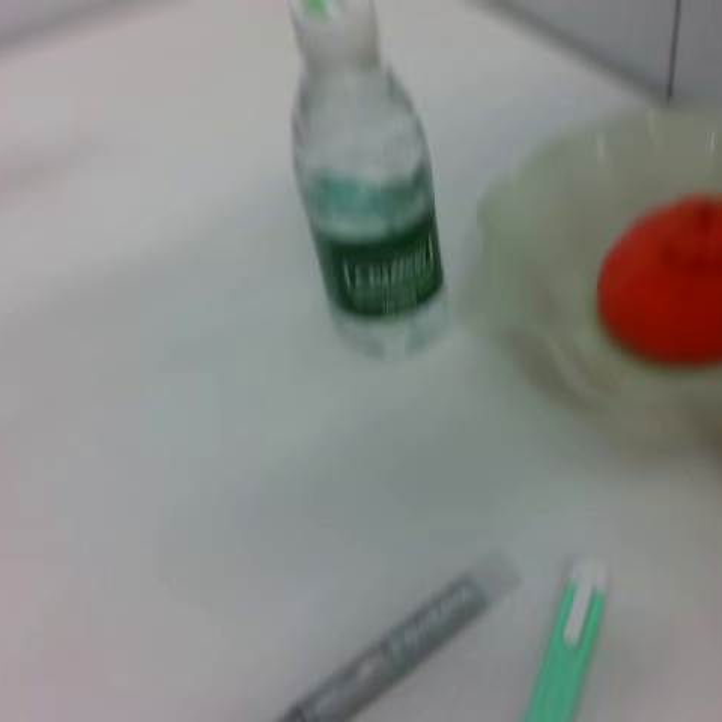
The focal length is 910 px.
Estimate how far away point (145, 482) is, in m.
0.413
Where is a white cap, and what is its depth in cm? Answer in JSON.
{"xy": [336, 30], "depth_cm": 34.1}
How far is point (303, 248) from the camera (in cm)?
51.9
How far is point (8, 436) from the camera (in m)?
0.439
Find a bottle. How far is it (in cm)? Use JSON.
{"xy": [363, 172], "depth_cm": 37.2}
